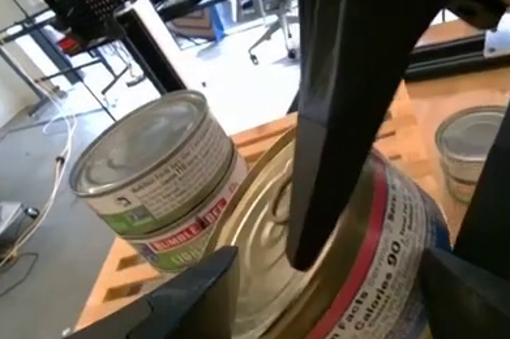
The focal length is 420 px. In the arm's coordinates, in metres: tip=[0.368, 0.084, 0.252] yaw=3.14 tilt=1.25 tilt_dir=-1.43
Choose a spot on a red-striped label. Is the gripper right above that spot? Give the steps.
Red-striped label: at (368, 279)
Going straight down, the gripper lands at: (332, 266)
Error right in the image ~ 0.009 m
Error up in the image ~ -0.008 m
Image right, in the arm's axes = (cos(yaw), sin(yaw)) = (cos(3.14), sin(3.14)) = (-1.000, 0.002)
Image up, in the arm's axes = (-sin(yaw), cos(yaw)) = (-0.002, -1.000)
Move = error right * image right + error up * image up = 0.009 * (-1.000, 0.002) + (-0.008) * (-0.002, -1.000) = (-0.009, 0.008) m
Target = tip + move = (0.368, 0.084) + (-0.009, 0.008) = (0.359, 0.092) m
Distance to move = sqrt((-0.009)**2 + 0.008**2) = 0.012 m
Lined up (within 0.02 m)? 0.012 < 0.02, so yes
